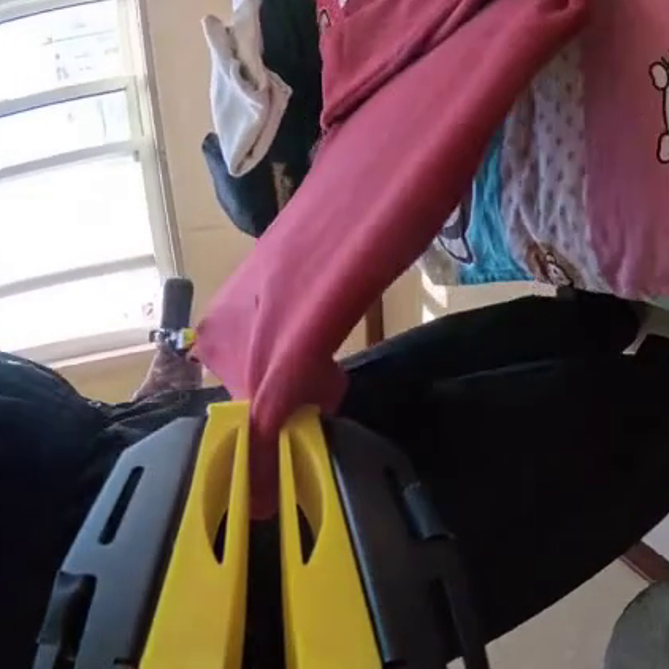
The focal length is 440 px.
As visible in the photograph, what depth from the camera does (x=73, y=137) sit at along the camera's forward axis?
1.81 metres

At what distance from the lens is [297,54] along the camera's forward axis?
0.81 meters

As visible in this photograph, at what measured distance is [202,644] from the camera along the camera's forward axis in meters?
0.05

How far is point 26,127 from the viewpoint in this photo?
1.71 meters

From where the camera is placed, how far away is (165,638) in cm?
5.4

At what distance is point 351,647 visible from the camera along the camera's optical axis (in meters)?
0.06

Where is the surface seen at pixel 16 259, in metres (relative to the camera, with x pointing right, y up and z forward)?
(-1.513, 0.430, 1.796)

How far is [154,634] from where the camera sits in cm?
5.4

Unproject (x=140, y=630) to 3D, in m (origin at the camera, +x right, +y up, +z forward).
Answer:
(-0.029, -0.046, 0.054)

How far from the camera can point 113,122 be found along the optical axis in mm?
1865

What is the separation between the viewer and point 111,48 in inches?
70.49

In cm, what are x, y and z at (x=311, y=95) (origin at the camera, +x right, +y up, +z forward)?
(-3.0, 49.0, 85.8)
